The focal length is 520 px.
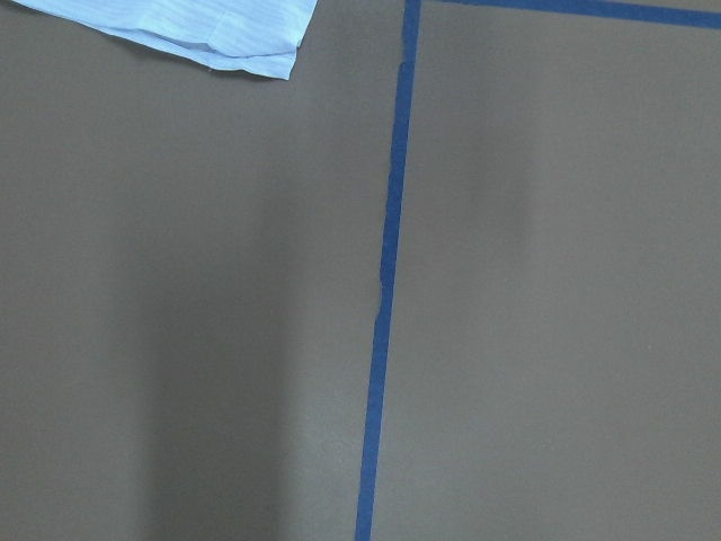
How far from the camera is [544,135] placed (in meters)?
0.33

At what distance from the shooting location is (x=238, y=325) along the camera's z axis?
0.33m

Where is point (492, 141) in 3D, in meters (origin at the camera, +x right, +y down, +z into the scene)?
(0.083, -0.080, 0.329)

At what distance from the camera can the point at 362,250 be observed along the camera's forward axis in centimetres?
33.0

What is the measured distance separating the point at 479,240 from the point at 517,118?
8.0 cm

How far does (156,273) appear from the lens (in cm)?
32.8

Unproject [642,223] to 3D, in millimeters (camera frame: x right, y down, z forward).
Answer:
(179, -29, 333)

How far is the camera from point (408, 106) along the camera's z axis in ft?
1.07

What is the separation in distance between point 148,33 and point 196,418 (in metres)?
0.24

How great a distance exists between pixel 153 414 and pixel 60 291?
0.319ft

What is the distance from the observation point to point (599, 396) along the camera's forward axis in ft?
1.11

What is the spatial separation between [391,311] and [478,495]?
0.13 m

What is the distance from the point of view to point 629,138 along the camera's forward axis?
0.33 metres

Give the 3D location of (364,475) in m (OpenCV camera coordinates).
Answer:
(0.002, 0.133, 0.336)

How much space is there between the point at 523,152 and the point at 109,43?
267 mm

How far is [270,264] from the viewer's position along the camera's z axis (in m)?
0.33

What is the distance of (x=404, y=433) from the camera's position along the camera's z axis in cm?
33.6

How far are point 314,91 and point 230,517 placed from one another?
27.7 centimetres
